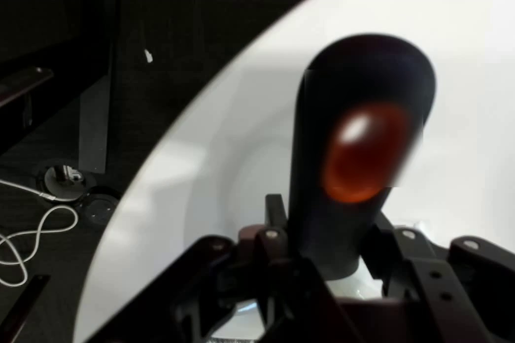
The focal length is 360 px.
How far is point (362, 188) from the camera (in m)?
0.102
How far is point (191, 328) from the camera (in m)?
0.098
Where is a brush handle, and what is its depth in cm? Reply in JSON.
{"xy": [357, 237], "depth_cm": 13.1}
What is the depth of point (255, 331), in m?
0.320
